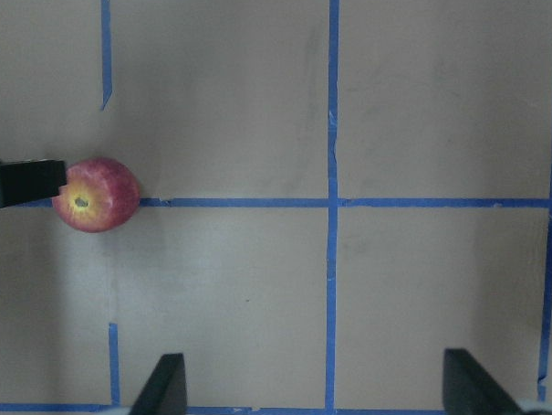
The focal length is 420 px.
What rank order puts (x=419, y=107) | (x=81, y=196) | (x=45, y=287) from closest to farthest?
(x=81, y=196)
(x=419, y=107)
(x=45, y=287)

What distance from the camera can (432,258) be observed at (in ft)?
1.513

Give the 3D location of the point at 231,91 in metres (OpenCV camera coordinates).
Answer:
(-0.048, -0.123, 0.453)

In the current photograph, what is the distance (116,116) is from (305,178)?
0.215 metres

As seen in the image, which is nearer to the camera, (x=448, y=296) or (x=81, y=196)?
(x=81, y=196)

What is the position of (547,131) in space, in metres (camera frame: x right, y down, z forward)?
(0.288, -0.081, 0.445)

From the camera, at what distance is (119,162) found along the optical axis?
45.4 centimetres

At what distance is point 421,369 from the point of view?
47.3 centimetres

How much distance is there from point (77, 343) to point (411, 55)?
486 millimetres

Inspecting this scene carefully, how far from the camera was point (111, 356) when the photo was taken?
0.484 metres

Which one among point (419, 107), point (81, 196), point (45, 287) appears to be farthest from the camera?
point (45, 287)

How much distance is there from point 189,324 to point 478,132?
0.378m

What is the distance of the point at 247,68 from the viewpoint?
450 mm

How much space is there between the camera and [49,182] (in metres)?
0.333

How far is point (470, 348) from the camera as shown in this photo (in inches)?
18.45

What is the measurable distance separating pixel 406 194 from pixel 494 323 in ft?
0.570

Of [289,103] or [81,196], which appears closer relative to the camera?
[81,196]

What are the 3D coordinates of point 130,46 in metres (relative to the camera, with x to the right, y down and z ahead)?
(-0.155, -0.171, 0.453)

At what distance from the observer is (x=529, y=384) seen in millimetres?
470

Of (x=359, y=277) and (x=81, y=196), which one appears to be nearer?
(x=81, y=196)

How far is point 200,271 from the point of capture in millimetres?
472

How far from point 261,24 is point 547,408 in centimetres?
52.8

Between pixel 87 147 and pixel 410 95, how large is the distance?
1.153 ft
